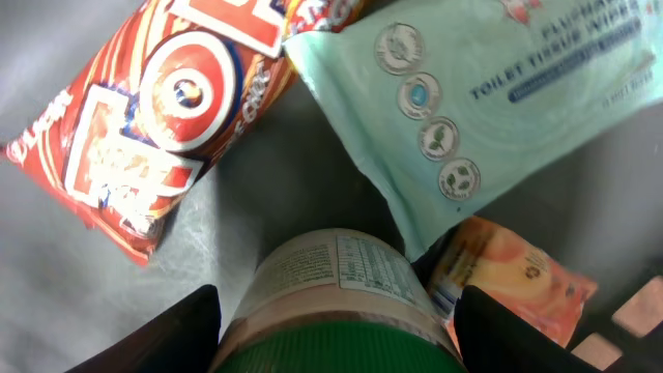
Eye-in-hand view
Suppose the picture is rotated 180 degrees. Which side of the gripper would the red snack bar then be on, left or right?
Right
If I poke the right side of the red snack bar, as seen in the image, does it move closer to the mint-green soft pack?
No
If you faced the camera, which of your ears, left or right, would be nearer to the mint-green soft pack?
Left
